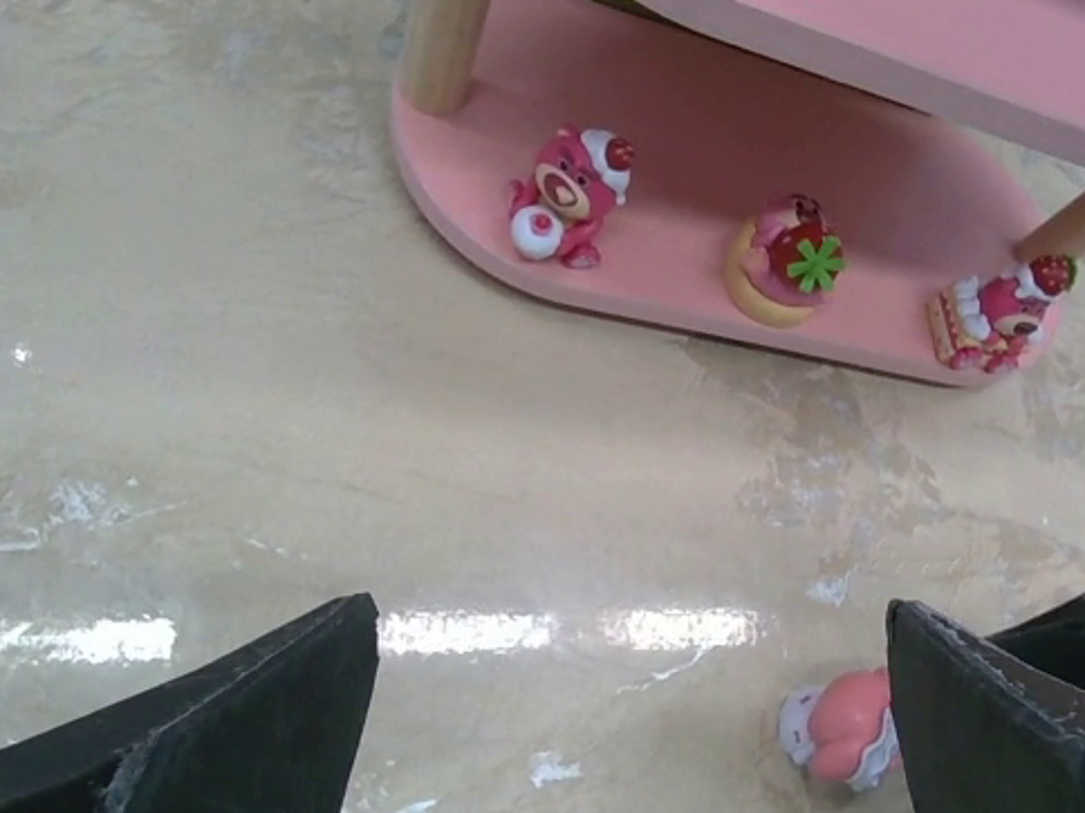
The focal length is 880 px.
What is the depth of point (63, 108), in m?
0.36
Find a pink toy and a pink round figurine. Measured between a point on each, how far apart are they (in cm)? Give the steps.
Pink toy: at (579, 182), depth: about 35.5 cm
Pink round figurine: at (837, 731), depth: about 35.4 cm
Difference in the image plane: about 24.7 cm
Depth difference = 35.5 - 35.4 = 0.1 cm
Straight-line distance = sqrt(difference in the image plane^2 + depth difference^2) = sqrt(24.7^2 + 0.1^2) = 24.7 cm
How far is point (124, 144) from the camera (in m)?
0.36
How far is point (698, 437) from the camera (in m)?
0.43
